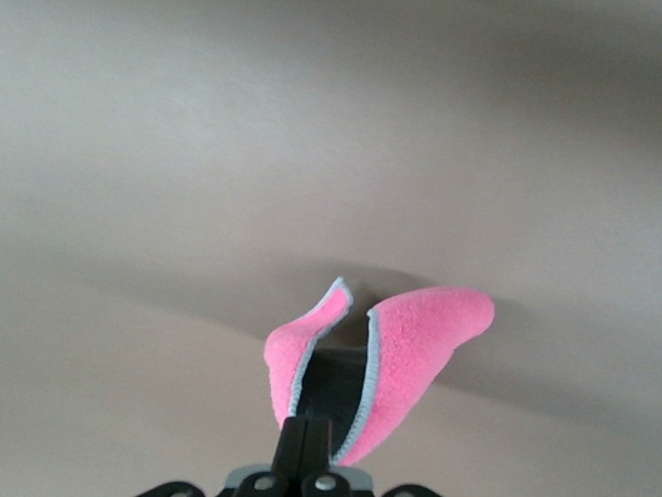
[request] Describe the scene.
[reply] A black gripper at the bottom of the photo appears to be holding a fuzzy pink cloth with light blue-grey stitched edges. Behind it is a plain greyish-beige surface with soft shadows across it.
[request] Work out how far pixel (x=288, y=178) is from the camera's viewpoint. I need it in centimeters. Roughly is fine. Leave out the unit.
[reply] 44
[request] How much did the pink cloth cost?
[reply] I can't tell the pink cloth's price from the photo.
[request] Would you say pixel (x=89, y=176) is behind pixel (x=625, y=237), depth-wise, from the camera's view?
[reply] Yes.
[request] Determine whether pixel (x=628, y=200) is positioned farther from the camera than the towel @ (x=408, y=350).
[reply] Yes.
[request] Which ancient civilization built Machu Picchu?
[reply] The Inca
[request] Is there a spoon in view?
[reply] No, there is no spoon in view.
